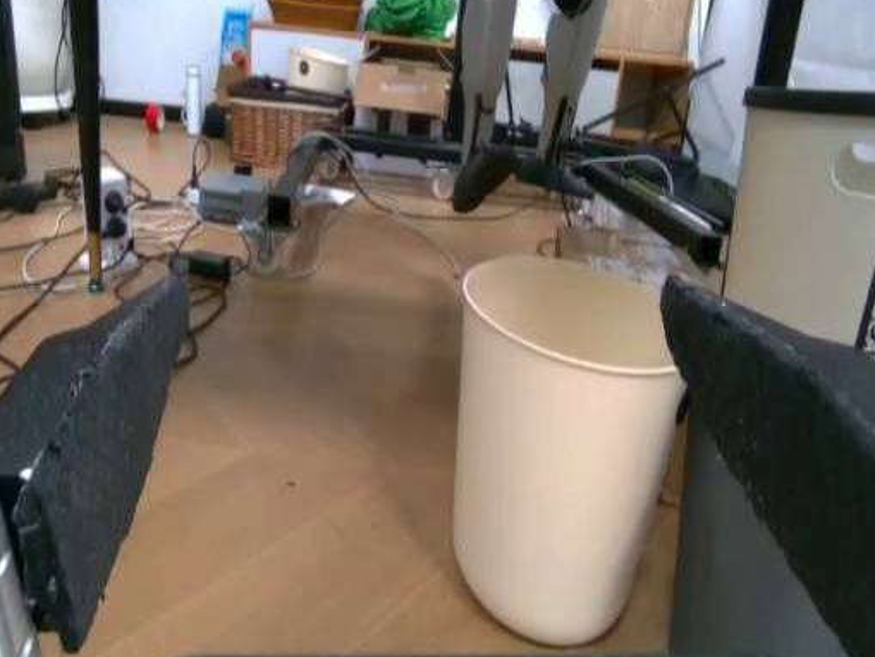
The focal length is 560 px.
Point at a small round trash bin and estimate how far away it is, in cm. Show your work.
Position in the image: (571, 386)
Endpoints: (458, 446), (668, 456)
Span in the image = √((668 − 458)² + (456 − 446)²) = 210 px
Actual span ≈ 18.9 cm
Distance from the camera = focal length × actual span / span in the image = 560 × 18.9 / 210 = 50.4 cm
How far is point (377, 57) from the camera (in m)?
2.235
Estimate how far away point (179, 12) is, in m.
2.540
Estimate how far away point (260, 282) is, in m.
1.241
